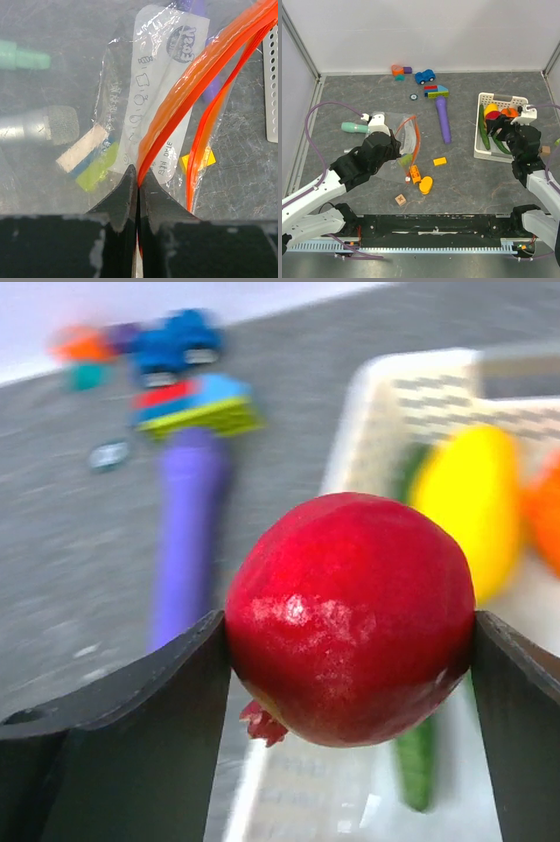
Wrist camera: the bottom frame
Measured from the camera, the red fruit at (x=350, y=616) is 11.6 centimeters away.
Looking through the camera, the yellow squash at (x=471, y=504) is about 26.2 centimeters away.
The distance from the camera to the spot at (x=297, y=761) is 24.4 centimeters.
From the camera's viewpoint, the farther of the spot at (x=287, y=577) and the spot at (x=251, y=525) is the spot at (x=251, y=525).
Seen from the camera, the spot at (x=13, y=357) lies at a depth of 69.1 centimeters.
As the crow flies, the red fruit at (x=350, y=616) to the spot at (x=297, y=761) is 15.3 centimeters.
Measured from the camera, the spot at (x=43, y=481) is 54.7 centimeters away.
